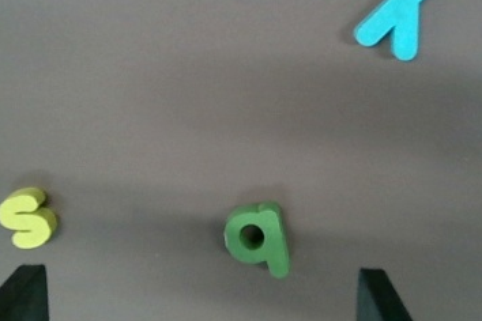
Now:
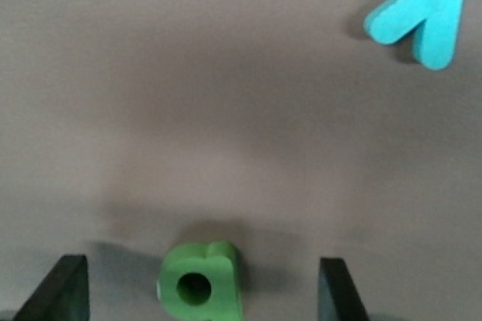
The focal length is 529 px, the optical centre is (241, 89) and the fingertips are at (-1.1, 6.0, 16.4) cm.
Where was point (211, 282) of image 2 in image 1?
[263, 230]
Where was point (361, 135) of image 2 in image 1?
[362, 114]
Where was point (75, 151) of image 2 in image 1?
[160, 144]
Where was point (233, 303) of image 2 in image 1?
[281, 247]
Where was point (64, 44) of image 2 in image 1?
[147, 68]
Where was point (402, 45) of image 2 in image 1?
[381, 45]
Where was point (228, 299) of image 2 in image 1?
[277, 243]
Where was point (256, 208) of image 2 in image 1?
[291, 174]
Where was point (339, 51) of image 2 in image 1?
[338, 53]
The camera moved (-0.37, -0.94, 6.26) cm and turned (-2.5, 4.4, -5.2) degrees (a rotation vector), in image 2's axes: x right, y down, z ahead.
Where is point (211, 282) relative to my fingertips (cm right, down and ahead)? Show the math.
Match in image 1: (263, 230)
Lens distortion: small
With the camera's turn undone = (263, 230) rotated by (2.5, -4.4, 5.2) degrees = (211, 205)
Shift in y = 205 - 282 = -77 px
Pixels from centre = 205 - 89 = 116 px
Depth = (focal length * move down - pixels from centre * move ahead) / shift = (529 * (-0.94) - 116 * 6.26) / (-77) = (-497.26 - 726.16) / (-77) = -1223.42 / (-77) = 15.9 cm
Right of the camera = (x - centre x) * depth / focal length = (211 - 241) * 15.9 / 529 = -0.9 cm
Down from the camera = (y - centre y) * depth / focal length = (282 - 89) * 15.9 / 529 = 5.8 cm
Offset = (right, down, depth) - fingertips = (-0.9, 5.8, 15.9) - (-1.1, 6.0, 16.4) = (0.2, -0.2, -0.5) cm
Would the fingertips close on that exact spot? yes
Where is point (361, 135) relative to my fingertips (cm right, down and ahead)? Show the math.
Match in image 1: (362, 114)
Lens distortion: small
With the camera's turn undone = (362, 114) rotated by (2.5, -4.4, 5.2) degrees = (318, 100)
Shift in x = 318 - 361 = -43 px
Pixels from centre = 318 - 241 = 77 px
Depth = (focal length * move right - pixels from centre * move ahead) / shift = (529 * (-0.37) - 77 * 6.26) / (-43) = (-195.73 - 482.02) / (-43) = -677.75 / (-43) = 15.8 cm
Right of the camera = (x - centre x) * depth / focal length = (361 - 241) * 15.8 / 529 = 3.6 cm
Down from the camera = (y - centre y) * depth / focal length = (135 - 89) * 15.8 / 529 = 1.4 cm
Offset = (right, down, depth) - fingertips = (3.6, 1.4, 15.8) - (-1.1, 6.0, 16.4) = (4.7, -4.6, -0.6) cm
Would the fingertips close on that exact spot? no
